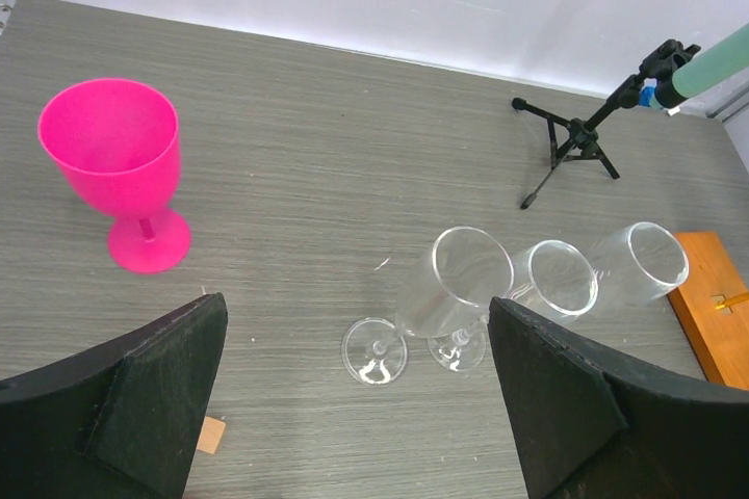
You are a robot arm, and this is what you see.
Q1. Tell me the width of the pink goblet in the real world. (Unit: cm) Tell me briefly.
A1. Around 7.9 cm across.

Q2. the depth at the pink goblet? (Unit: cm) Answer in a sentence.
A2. The camera is 33.4 cm from the pink goblet.

